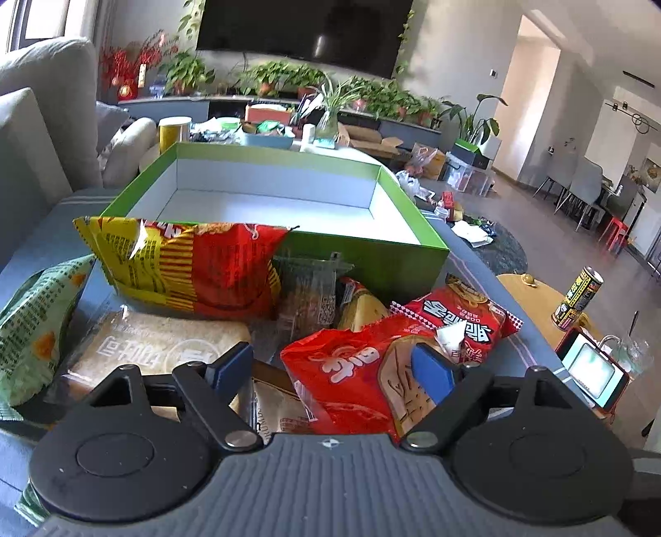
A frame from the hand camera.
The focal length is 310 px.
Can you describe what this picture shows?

A black gripper with blue pads is in front of colourful snack packets and a green-and-white box, with a sofa, potted plants, a wall-mounted TV and chairs in the room behind.

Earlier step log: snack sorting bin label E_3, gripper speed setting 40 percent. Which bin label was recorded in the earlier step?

The recorded bin label was E_3.

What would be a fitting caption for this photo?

A gripper hovers over packaged snacks beside an open box in a living room.

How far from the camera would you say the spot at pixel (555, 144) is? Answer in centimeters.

about 303.5 cm

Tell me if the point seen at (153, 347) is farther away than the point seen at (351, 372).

yep

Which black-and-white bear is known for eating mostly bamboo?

The giant panda

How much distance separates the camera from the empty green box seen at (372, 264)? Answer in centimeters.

about 21.2 cm

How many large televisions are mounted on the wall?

Just one

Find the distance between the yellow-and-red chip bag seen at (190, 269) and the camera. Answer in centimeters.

about 14.7 cm

